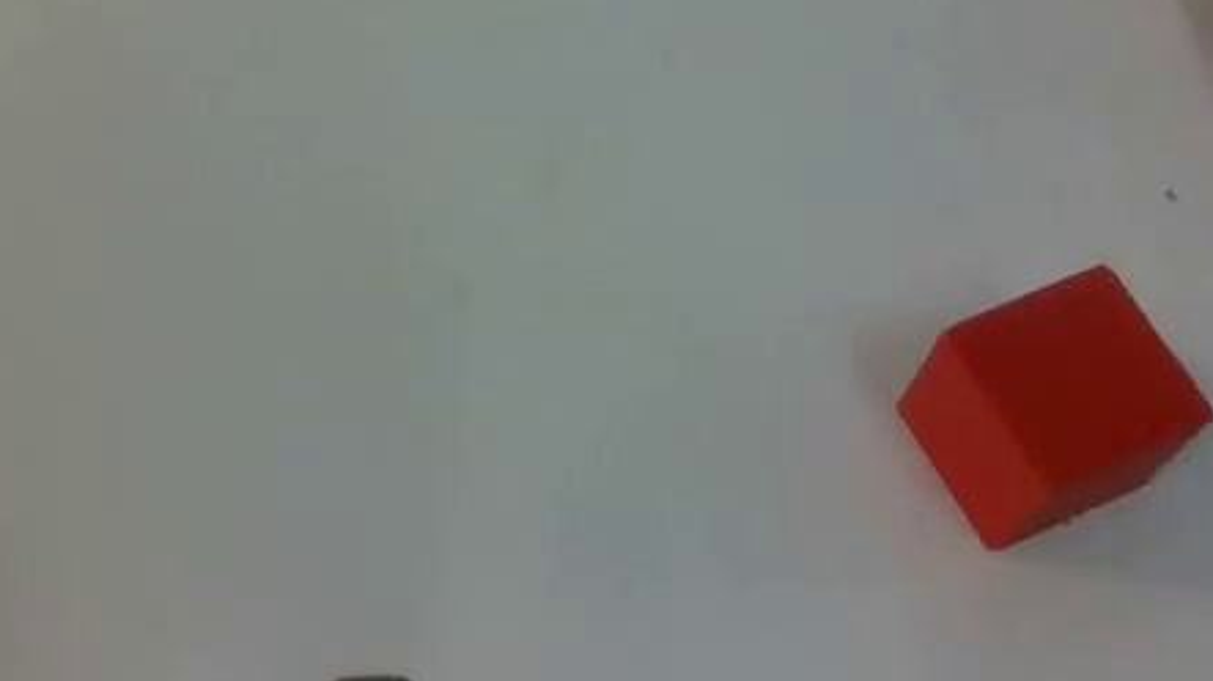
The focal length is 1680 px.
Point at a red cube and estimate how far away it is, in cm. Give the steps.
Pixel: (1057, 402)
Endpoints: (938, 476), (1156, 333)
Apparent size = √((1156 − 938)² + (476 − 333)²) = 261 px
Physical size ≈ 6.6 cm
Depth = focal length × physical size ÷ apparent size = 1680 × 6.6 ÷ 261 = 42.5 cm
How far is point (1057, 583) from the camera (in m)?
0.443
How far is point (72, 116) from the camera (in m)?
0.503
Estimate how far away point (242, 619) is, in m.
0.431
